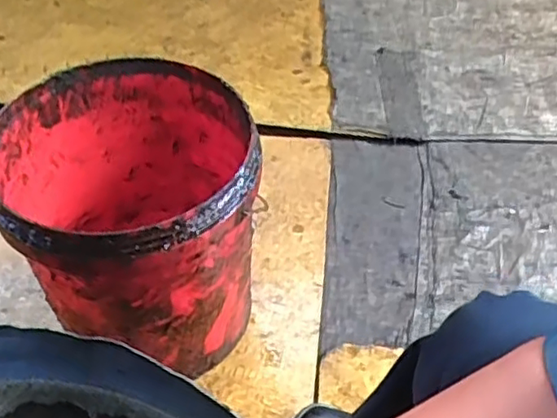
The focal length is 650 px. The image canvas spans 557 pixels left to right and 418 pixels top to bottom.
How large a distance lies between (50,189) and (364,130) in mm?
526

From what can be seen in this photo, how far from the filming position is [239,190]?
679 millimetres

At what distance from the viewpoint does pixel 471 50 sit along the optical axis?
1.220m

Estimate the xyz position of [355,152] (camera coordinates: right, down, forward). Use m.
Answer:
(0.132, -0.096, 1.107)

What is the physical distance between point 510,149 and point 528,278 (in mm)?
247

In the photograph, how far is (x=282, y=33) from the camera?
1322 millimetres

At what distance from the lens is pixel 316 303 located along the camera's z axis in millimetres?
930

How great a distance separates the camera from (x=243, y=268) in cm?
80.1

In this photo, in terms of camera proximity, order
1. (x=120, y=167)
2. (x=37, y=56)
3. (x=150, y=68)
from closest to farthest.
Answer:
1. (x=150, y=68)
2. (x=120, y=167)
3. (x=37, y=56)

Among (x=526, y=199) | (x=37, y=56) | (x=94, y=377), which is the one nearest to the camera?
(x=94, y=377)

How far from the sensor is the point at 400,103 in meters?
1.144

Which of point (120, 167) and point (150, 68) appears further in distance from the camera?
point (120, 167)

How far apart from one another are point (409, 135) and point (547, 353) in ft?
2.661

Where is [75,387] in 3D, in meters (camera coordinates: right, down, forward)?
(-0.165, 0.145, 0.526)

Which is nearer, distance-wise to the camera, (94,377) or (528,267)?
(94,377)

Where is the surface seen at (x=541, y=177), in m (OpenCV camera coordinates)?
(0.433, -0.052, 1.058)

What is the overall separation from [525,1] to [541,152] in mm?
404

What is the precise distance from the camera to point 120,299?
70.9cm

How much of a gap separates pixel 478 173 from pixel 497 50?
0.309 meters

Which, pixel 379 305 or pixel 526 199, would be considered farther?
pixel 526 199

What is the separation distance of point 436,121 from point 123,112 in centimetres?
54.6

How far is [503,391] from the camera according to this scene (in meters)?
0.310

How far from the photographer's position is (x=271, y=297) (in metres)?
0.935
